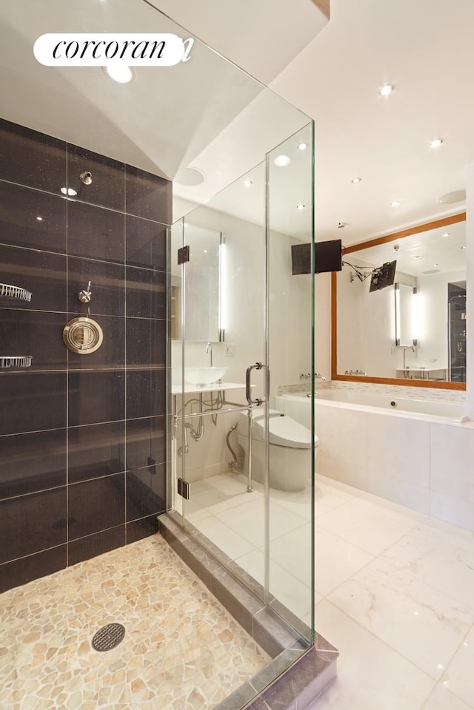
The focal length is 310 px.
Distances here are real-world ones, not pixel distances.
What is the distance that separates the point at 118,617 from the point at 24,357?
1.23 metres

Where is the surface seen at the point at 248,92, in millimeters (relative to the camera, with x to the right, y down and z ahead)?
(55, -1251, 1457)

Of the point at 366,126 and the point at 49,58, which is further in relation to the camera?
the point at 366,126

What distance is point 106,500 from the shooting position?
180 cm

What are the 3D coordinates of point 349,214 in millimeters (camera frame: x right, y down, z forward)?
(1129, -1412, 3084)

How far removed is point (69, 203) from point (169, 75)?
0.79 metres

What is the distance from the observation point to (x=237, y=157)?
1.95 meters

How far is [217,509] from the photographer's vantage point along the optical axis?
5.97 ft

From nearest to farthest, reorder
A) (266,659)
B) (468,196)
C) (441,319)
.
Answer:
1. (266,659)
2. (468,196)
3. (441,319)

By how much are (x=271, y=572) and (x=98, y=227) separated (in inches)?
76.4

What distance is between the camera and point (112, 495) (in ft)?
5.97

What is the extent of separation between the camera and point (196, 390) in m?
2.00

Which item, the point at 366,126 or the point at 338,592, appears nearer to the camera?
the point at 338,592

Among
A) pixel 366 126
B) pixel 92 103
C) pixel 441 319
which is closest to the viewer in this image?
pixel 92 103

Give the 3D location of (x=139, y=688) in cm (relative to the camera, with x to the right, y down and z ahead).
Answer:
(-34, 115, 106)

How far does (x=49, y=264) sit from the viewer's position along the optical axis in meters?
1.58

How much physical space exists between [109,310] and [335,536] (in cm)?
198

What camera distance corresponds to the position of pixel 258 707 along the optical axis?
95 centimetres

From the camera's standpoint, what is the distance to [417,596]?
57.9 inches

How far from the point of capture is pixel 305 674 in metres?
1.04

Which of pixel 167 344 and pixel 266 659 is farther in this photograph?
pixel 167 344

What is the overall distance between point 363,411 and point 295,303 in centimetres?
173

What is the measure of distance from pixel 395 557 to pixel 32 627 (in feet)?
6.03
